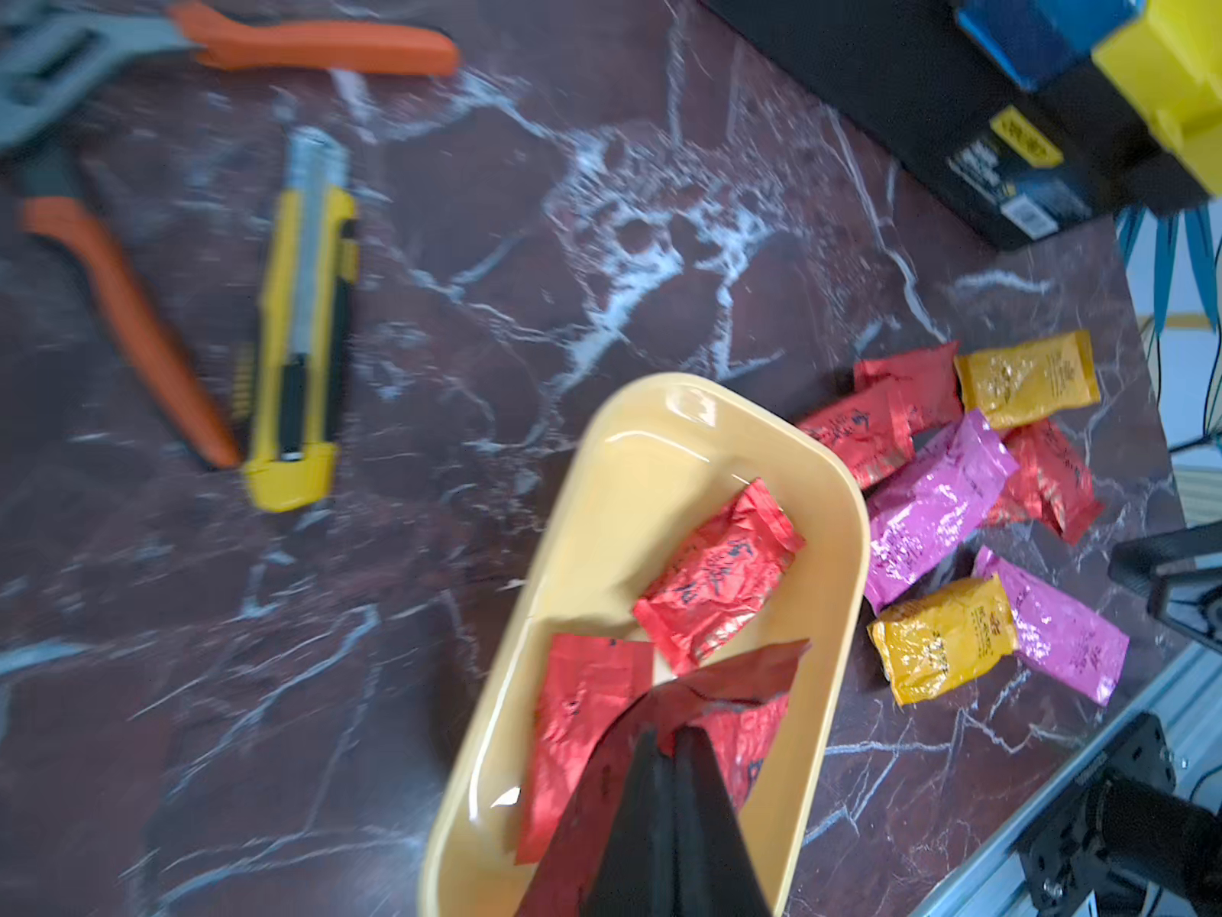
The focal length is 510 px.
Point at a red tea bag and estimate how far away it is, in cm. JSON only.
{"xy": [699, 603], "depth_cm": 27.2}
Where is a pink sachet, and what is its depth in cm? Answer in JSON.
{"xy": [934, 501], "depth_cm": 33.1}
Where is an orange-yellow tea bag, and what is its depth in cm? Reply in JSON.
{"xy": [1031, 380], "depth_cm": 38.8}
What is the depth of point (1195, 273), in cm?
51.7
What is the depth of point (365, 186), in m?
0.249
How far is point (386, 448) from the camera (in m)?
0.245
